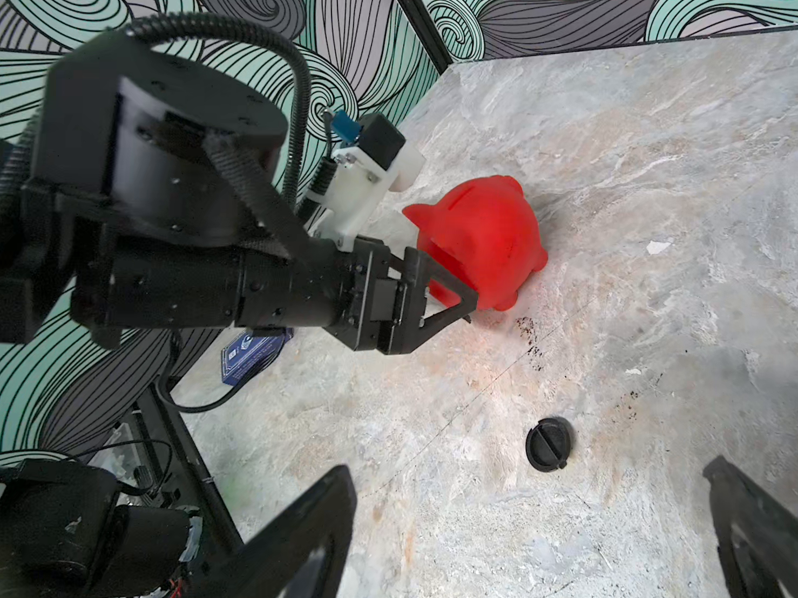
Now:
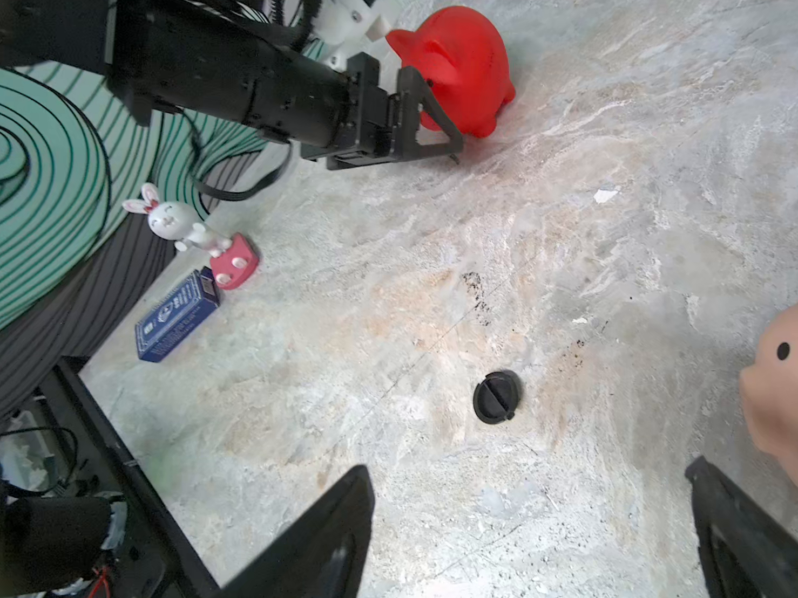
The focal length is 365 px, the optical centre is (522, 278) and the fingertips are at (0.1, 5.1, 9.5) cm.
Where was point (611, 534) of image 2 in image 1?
out of view
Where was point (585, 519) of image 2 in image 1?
[640, 582]
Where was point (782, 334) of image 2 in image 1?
out of view
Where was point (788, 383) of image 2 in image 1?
out of view
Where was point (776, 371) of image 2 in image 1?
out of view
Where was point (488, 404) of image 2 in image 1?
[540, 451]
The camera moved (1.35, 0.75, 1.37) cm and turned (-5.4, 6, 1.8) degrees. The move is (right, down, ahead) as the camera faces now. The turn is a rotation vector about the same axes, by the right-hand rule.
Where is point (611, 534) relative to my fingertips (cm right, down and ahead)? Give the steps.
Same point in image 1: out of view, so can't triangulate
Depth ≈ 22.0 cm
Right of the camera ≈ 5.4 cm
Down from the camera ≈ 14.5 cm
Offset = (right, down, depth) - fingertips = (5.4, 14.5, 22.0) - (0.1, 5.1, 9.5) = (5.3, 9.4, 12.5) cm
Would closing now pinch that exact spot? no
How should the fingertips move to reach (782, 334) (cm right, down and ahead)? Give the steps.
Same point in image 1: out of view, so can't triangulate
Depth ≈ 16.7 cm
Right of the camera ≈ 11.9 cm
Down from the camera ≈ 2.4 cm
Offset = (right, down, depth) - fingertips = (11.9, 2.4, 16.7) - (0.1, 5.1, 9.5) = (11.8, -2.7, 7.2) cm
Would closing now pinch that exact spot? no
